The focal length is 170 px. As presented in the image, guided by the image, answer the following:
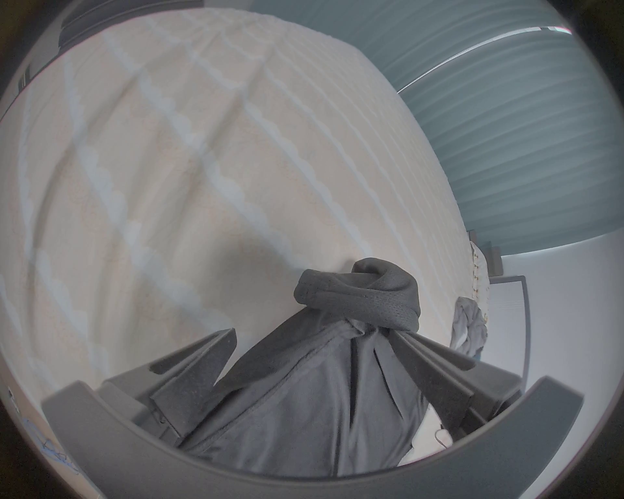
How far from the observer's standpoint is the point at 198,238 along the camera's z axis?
10.0 centimetres

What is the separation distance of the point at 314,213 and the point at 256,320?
10.6cm

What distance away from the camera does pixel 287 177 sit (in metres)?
0.147

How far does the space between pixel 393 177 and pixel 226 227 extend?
0.298 metres

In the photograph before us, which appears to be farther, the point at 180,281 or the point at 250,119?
the point at 250,119

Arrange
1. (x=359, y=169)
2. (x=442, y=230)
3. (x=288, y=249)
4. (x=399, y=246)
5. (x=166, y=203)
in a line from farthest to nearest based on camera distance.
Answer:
(x=442, y=230)
(x=399, y=246)
(x=359, y=169)
(x=288, y=249)
(x=166, y=203)

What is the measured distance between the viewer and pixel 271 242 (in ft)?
0.427

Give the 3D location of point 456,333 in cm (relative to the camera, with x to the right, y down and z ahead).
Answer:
(46.4, 27.0, 39.3)

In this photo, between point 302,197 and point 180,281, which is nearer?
point 180,281

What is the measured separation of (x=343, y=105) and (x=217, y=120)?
234mm

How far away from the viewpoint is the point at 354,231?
18.9 cm

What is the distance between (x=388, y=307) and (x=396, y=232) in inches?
7.70

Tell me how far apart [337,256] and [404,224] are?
17.7 cm

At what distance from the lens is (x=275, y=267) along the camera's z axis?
0.129 metres

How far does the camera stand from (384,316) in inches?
3.36

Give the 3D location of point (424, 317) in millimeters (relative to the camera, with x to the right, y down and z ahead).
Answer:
(223, 136, 278)

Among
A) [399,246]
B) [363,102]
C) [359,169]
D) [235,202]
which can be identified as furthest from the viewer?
[363,102]

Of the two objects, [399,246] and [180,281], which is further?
[399,246]

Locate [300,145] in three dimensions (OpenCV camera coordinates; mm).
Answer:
(-11, -111, 163)

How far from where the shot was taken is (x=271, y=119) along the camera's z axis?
0.147 metres

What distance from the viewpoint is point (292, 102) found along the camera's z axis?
169mm

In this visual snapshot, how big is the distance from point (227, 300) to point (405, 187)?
358mm

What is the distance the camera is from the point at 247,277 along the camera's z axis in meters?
0.115
